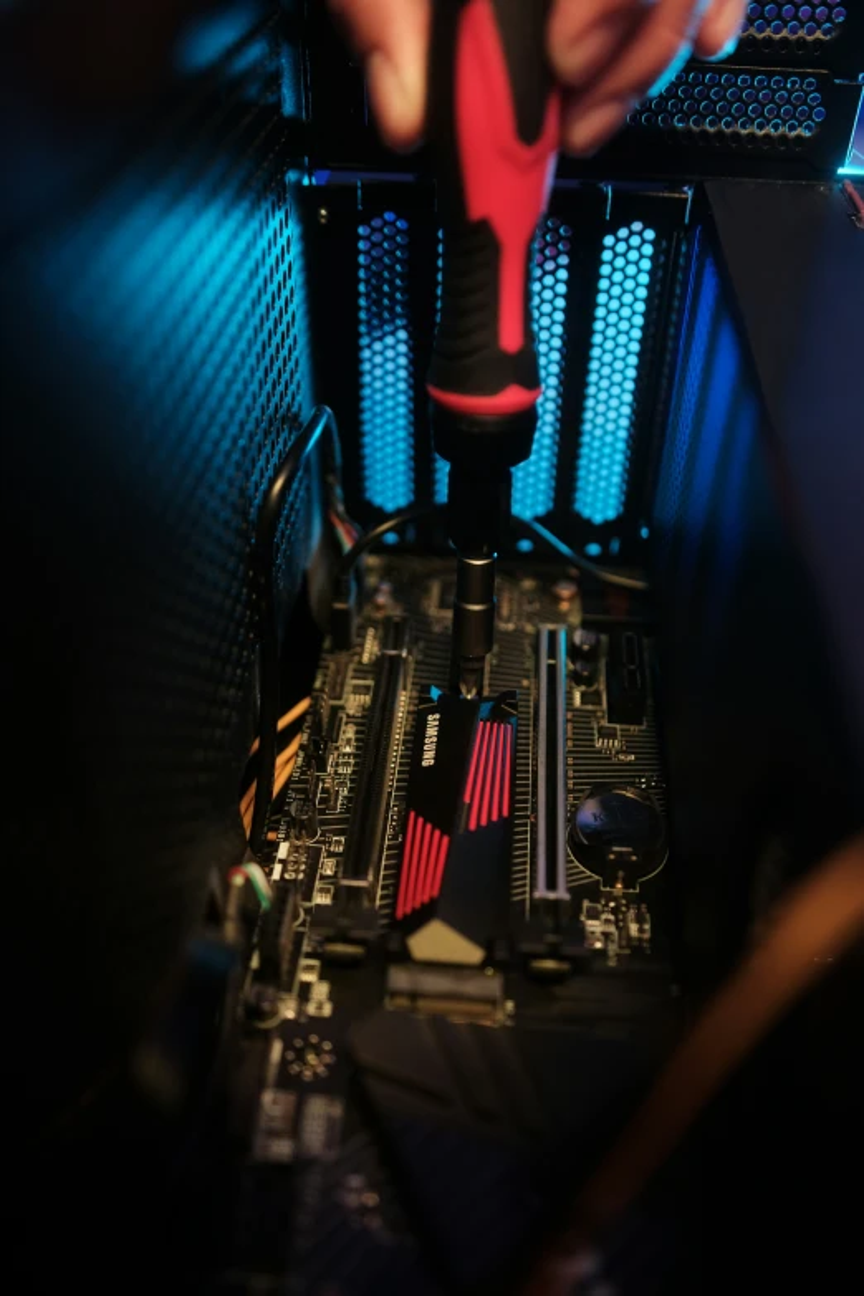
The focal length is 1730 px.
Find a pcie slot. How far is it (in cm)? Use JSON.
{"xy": [376, 767], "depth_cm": 39.3}
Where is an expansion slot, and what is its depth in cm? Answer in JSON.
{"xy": [550, 765], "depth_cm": 39.2}
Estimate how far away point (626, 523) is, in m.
0.457
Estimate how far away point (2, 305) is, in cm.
25.1
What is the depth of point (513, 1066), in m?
0.320
